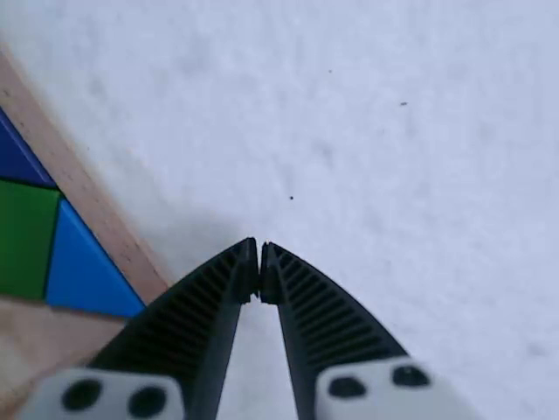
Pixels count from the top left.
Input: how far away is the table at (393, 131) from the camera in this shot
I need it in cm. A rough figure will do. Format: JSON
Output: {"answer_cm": 14}
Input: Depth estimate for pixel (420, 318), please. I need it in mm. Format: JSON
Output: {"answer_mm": 147}
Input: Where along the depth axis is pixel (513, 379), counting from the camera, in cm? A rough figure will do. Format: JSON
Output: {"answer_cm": 15}
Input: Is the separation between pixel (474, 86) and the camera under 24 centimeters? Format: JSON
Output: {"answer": true}
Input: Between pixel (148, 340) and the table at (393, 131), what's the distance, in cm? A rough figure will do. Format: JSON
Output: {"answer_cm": 11}
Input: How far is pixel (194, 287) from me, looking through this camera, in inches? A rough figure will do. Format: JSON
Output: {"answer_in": 4}
